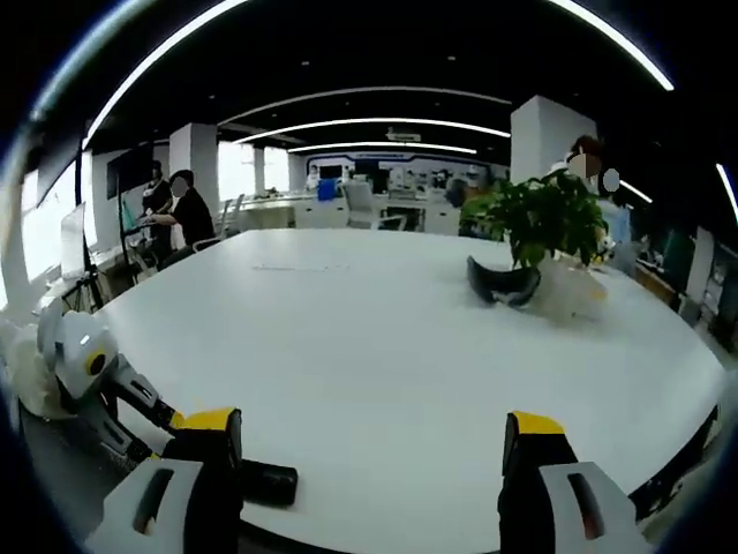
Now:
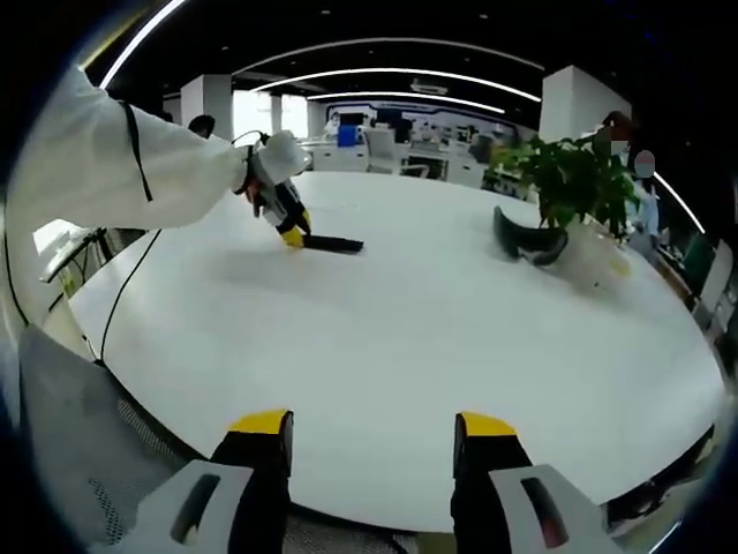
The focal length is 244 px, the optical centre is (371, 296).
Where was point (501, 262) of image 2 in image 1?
[478, 309]
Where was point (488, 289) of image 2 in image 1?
[467, 336]
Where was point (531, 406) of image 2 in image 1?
hidden
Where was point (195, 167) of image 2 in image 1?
moved
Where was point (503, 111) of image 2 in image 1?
[475, 151]
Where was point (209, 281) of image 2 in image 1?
[204, 340]
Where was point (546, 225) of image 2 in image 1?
[518, 266]
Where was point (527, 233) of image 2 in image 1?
[501, 277]
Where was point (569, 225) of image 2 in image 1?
[540, 263]
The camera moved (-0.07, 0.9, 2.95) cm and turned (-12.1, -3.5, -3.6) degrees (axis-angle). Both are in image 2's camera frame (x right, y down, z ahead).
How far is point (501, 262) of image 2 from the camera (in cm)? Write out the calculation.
Same point in image 1: (478, 309)
Lens distortion: too large to triangulate
Depth ≈ 40.9 cm
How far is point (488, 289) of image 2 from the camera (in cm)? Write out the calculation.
Same point in image 1: (467, 336)
Lens distortion: too large to triangulate
Depth ≈ 34.0 cm
